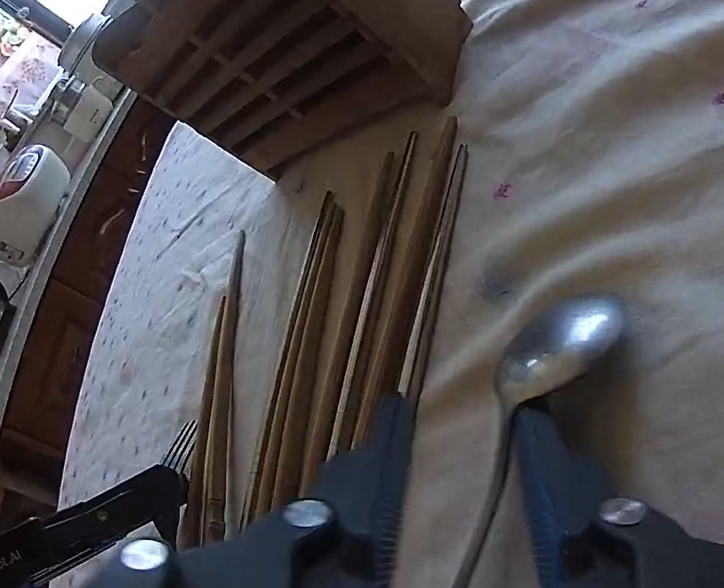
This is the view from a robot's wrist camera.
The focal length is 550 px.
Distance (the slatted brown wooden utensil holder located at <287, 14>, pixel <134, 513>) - 21.3 cm
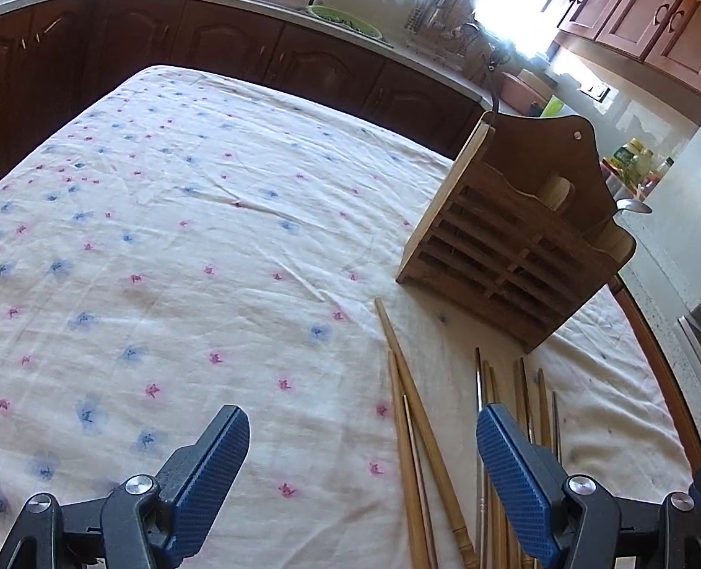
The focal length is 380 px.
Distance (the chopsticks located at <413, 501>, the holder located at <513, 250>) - 18.5 cm
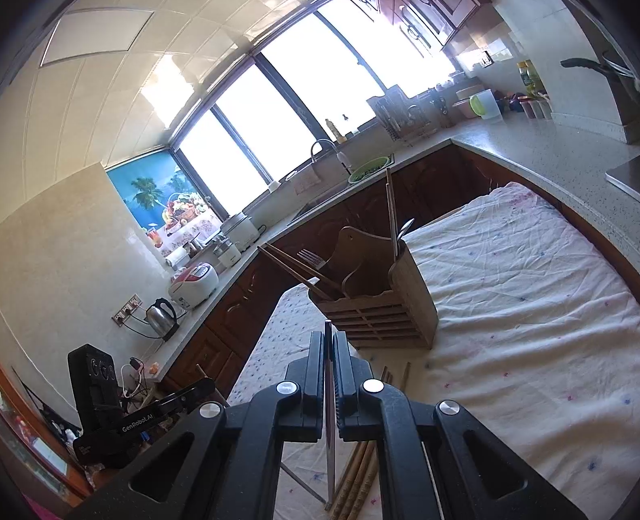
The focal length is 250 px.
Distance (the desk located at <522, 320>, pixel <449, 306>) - 12.6 cm
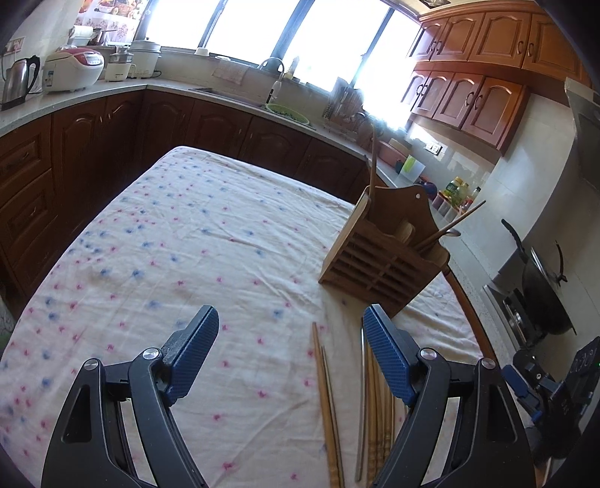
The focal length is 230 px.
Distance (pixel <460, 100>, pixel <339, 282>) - 138.5 cm
